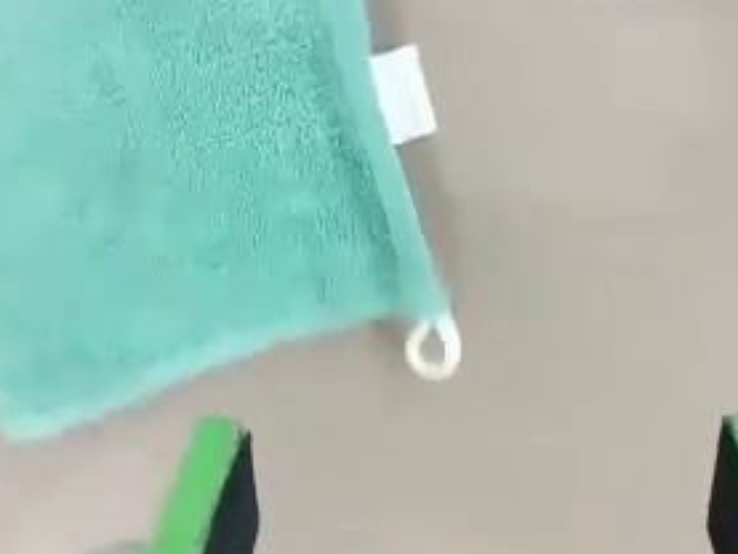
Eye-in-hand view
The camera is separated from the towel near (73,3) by 28.9cm.
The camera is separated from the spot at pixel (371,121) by 30.7cm.
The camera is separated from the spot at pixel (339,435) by 36.2cm.
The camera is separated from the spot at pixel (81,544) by 36.1cm.
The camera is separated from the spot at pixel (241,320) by 33.3cm.
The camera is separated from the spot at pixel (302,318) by 33.5cm.
